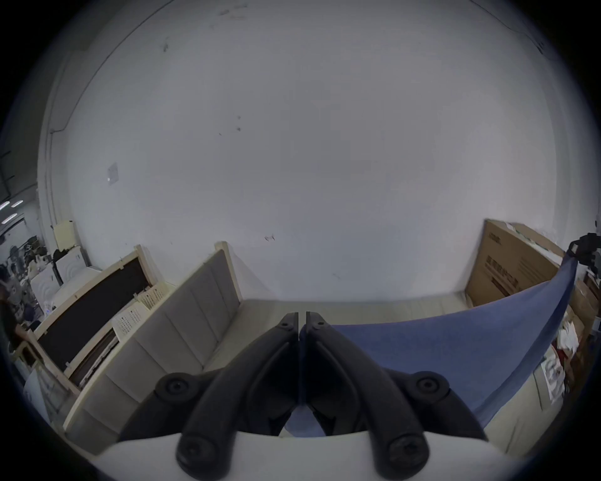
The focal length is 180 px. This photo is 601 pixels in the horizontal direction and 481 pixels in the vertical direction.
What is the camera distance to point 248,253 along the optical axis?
944mm

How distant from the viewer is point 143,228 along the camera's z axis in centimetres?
99.1

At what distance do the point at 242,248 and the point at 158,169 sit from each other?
74.7 centimetres

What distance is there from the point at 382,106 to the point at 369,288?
0.915 m

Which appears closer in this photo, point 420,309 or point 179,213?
point 420,309

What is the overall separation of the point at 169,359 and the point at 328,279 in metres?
0.826

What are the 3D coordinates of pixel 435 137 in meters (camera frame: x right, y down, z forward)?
(0.617, -0.478, 0.567)

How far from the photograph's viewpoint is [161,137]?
2.387 ft

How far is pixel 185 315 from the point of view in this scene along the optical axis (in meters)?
0.557

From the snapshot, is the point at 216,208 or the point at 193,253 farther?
the point at 193,253

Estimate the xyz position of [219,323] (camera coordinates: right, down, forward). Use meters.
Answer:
(-0.403, 0.406, 0.768)

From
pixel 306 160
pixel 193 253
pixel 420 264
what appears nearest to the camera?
pixel 306 160

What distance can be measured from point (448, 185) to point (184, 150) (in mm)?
1373

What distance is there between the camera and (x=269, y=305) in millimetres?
982

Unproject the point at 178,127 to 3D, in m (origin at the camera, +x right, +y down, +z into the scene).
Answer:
(-0.678, -0.631, 0.701)

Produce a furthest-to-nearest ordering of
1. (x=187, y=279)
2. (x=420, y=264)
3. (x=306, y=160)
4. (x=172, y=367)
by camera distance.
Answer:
(x=420, y=264)
(x=306, y=160)
(x=187, y=279)
(x=172, y=367)

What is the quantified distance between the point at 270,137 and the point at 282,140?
0.059 metres

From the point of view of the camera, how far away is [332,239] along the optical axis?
84.4cm

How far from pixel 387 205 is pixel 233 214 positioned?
29.64 inches

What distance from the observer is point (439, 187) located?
0.658 meters

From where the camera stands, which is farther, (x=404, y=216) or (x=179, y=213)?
(x=179, y=213)

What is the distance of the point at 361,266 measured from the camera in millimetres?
881

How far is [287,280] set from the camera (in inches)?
38.43
